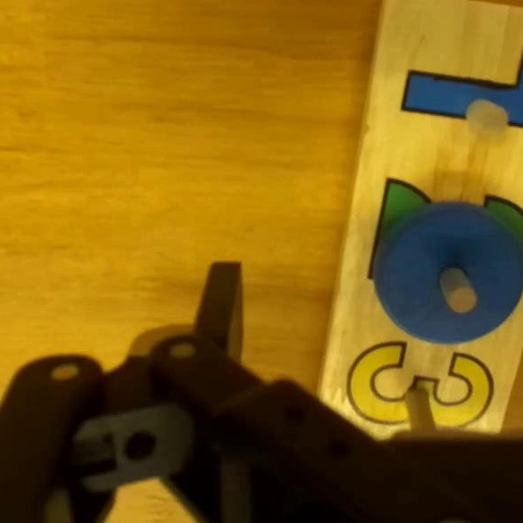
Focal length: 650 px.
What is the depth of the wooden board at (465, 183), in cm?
18.0
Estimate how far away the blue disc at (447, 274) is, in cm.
17.0
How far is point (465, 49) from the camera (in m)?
0.165
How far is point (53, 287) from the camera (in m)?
0.192
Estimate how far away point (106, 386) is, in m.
0.110
